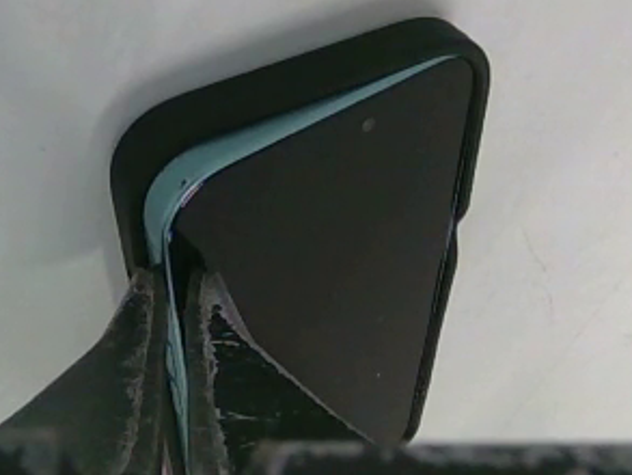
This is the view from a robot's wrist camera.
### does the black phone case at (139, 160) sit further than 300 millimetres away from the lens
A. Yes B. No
B

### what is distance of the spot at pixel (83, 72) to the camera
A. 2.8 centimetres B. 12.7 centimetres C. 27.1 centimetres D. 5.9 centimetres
B

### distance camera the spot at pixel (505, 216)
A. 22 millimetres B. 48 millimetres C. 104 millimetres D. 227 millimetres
D

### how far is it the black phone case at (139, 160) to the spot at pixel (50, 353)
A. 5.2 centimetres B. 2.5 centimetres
A

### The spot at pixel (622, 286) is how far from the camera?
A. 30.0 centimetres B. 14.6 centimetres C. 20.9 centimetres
A

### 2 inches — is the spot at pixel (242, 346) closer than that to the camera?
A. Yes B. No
B

